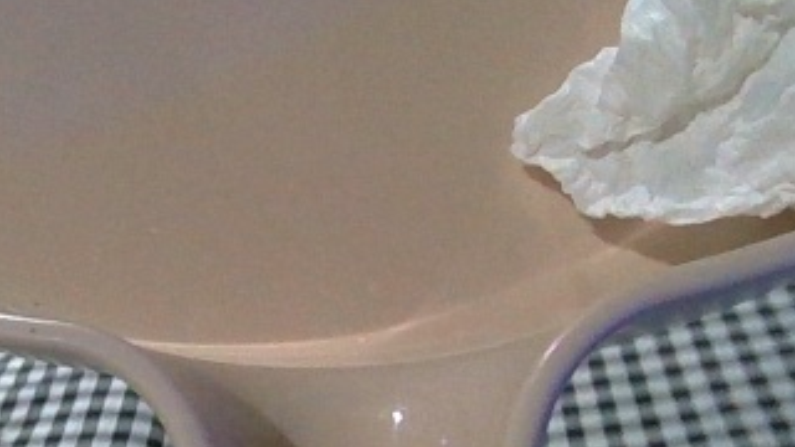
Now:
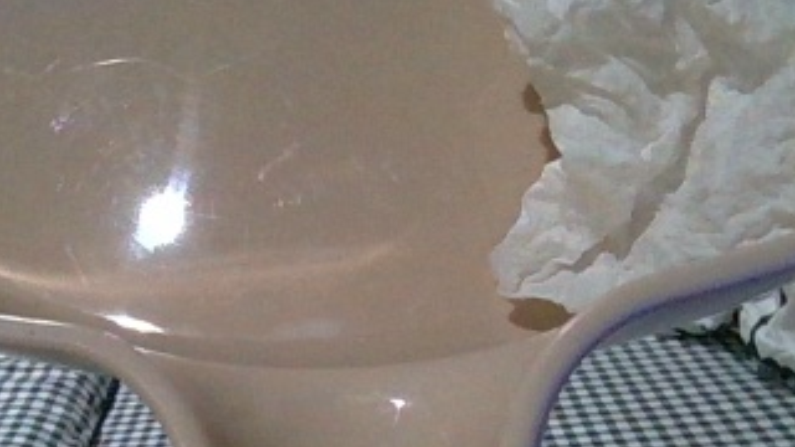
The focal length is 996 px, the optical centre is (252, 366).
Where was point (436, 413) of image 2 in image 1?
moved
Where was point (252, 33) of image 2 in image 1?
out of view
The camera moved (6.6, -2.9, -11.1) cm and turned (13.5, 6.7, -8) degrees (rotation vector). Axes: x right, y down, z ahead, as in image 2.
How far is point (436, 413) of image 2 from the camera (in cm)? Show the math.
Same point in image 1: it moved, so can't triangulate
Depth by eye ≈ 9.6 cm
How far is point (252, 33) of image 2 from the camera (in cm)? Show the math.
Same point in image 1: out of view, so can't triangulate
Depth by eye ≈ 16.6 cm
